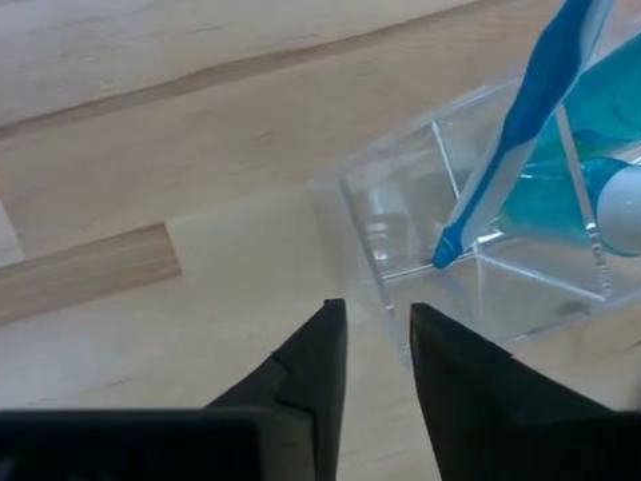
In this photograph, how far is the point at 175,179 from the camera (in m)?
0.172

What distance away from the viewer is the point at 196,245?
0.578 ft

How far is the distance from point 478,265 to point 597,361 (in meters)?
0.081

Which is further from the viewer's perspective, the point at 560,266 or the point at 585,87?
the point at 560,266

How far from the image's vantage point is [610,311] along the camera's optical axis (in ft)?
0.657

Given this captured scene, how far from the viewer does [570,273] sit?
19.5 centimetres

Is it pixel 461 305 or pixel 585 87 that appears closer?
pixel 585 87

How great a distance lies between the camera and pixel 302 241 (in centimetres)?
18.0

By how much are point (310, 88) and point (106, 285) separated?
4.44 inches

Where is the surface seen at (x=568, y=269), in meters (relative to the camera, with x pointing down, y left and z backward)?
(0.013, -0.115, -0.194)

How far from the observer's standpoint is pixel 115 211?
17.1 centimetres

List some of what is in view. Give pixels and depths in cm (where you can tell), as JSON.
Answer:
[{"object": "toothbrushing station", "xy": [405, 159], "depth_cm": 18.1}, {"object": "blue toothbrush", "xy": [525, 118]}]

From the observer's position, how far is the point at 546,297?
7.71 inches

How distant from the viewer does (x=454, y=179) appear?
18.5 cm

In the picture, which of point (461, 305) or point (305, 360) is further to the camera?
point (461, 305)

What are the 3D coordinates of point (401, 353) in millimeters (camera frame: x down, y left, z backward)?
(50, -36, -191)

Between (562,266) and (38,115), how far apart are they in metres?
0.227

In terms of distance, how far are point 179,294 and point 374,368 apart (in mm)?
89
